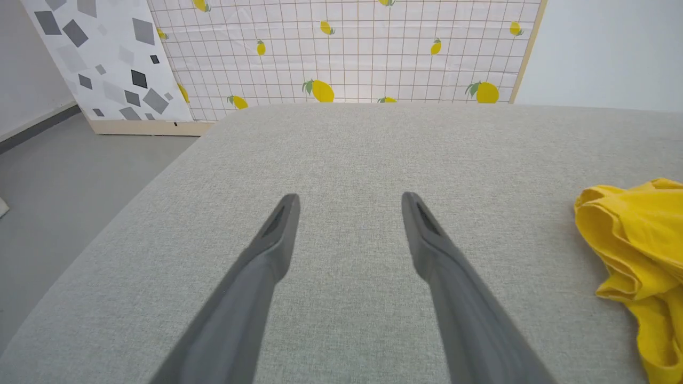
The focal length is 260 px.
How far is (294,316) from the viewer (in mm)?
181

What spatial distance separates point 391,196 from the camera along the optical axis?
0.26 meters

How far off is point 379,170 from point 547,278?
0.562 feet

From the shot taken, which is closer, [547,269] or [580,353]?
[580,353]

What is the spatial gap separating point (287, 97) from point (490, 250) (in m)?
0.91

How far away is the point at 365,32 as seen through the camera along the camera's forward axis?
82.0 cm

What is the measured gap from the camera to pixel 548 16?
2.849 feet

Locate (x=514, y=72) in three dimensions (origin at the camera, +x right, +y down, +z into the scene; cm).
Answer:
(57.7, -36.8, 84.8)

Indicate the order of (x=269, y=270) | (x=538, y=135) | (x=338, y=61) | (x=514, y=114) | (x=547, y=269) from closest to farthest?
1. (x=269, y=270)
2. (x=547, y=269)
3. (x=538, y=135)
4. (x=514, y=114)
5. (x=338, y=61)

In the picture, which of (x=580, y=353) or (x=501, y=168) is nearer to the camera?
(x=580, y=353)

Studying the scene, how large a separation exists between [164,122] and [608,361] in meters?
1.37

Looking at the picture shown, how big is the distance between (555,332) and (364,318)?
0.406 ft

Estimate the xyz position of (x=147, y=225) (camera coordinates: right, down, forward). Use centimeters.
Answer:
(-19.5, 4.4, 25.8)

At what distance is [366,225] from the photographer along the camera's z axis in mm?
232

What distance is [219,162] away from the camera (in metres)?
0.33

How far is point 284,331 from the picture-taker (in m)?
0.17

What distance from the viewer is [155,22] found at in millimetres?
844

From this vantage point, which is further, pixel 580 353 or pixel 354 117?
pixel 354 117

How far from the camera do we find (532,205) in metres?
0.24

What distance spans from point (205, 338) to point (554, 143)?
402 mm

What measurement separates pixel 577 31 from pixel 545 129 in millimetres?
919

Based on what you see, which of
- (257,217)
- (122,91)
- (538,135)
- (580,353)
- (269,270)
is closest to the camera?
(269,270)

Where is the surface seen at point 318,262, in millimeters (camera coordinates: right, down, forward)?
(-18, 65, 210)
